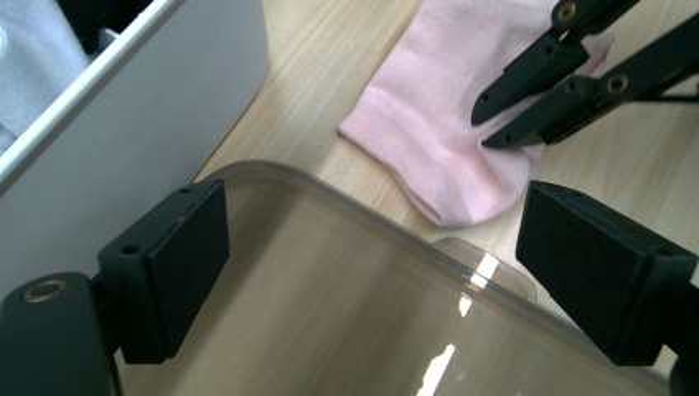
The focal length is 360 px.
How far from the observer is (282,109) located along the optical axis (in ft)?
0.541

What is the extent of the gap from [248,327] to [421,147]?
10.4 centimetres

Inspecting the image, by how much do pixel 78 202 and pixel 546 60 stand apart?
161 millimetres

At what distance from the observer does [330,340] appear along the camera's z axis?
0.136 meters

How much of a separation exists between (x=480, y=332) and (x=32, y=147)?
148 mm

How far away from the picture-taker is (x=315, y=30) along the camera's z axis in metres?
0.179

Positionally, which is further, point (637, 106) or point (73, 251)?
point (637, 106)

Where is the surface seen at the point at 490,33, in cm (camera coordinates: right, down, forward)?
(7.1, -8.3, 17.9)

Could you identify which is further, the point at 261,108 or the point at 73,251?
the point at 261,108

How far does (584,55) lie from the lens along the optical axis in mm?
134

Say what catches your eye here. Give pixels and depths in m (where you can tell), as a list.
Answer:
- pink sock (437, 124): 0.165 m
- clear plastic lid (347, 322)

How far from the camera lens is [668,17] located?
7.53 inches

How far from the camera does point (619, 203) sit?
6.21 inches

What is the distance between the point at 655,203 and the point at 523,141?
0.232 ft

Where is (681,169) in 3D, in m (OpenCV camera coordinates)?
(0.154, -0.013, 0.164)

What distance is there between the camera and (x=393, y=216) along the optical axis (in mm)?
152

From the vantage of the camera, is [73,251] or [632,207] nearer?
[73,251]

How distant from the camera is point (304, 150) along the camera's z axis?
0.522ft
